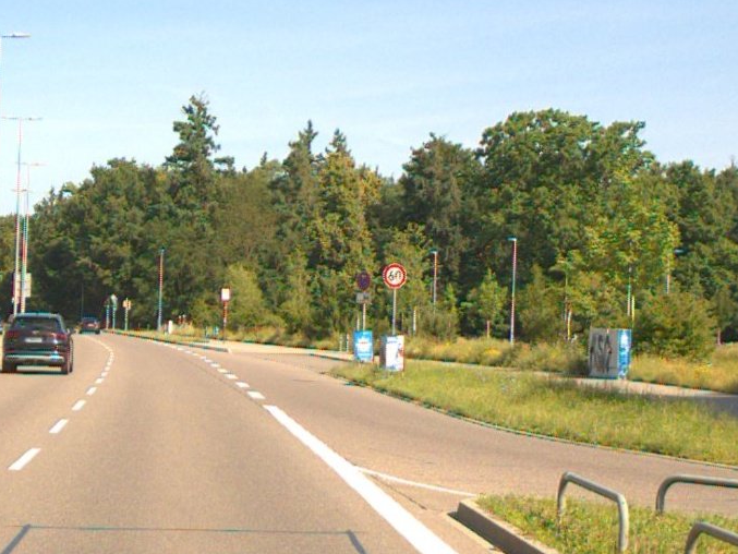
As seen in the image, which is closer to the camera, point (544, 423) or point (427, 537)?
point (427, 537)

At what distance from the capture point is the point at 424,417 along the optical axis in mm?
30584

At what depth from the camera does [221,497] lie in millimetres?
15153

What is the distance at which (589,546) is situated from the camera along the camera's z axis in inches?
451

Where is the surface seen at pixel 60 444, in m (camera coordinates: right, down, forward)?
(-3.74, 1.93, 21.04)

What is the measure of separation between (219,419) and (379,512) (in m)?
12.9

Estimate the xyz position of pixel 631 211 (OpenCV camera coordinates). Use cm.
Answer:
(825, -196, 5650)

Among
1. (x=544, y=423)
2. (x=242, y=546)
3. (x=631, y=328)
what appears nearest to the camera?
(x=242, y=546)

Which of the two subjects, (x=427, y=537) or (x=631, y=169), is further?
(x=631, y=169)

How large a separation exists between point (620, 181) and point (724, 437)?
32.8 m

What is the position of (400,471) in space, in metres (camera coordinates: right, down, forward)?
(0.33, 1.95, 18.51)

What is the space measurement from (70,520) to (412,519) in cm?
273

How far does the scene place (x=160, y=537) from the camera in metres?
12.4

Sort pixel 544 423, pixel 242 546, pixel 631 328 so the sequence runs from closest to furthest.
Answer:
1. pixel 242 546
2. pixel 544 423
3. pixel 631 328

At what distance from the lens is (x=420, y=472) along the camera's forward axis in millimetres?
18457

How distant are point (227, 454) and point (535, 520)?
7.74 metres

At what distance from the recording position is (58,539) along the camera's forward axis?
12125mm

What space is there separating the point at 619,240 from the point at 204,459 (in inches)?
1515

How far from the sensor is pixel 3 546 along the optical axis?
38.5ft

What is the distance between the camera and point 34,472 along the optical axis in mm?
17091

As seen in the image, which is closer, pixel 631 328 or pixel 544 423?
pixel 544 423

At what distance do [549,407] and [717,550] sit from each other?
20.3 meters

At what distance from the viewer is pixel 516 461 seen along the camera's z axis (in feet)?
68.2
